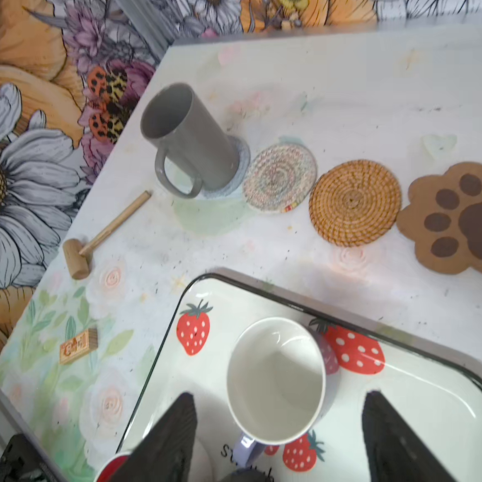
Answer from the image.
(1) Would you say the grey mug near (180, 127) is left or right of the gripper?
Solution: Left, that's it.
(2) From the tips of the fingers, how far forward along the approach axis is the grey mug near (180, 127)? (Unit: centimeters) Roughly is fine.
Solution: 28 cm ahead.
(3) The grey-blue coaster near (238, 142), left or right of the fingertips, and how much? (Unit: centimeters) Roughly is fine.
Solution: Best guess: 6 cm to the left.
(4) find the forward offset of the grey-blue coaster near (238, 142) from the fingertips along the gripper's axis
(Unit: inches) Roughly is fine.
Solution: 16 in in the pointing direction.
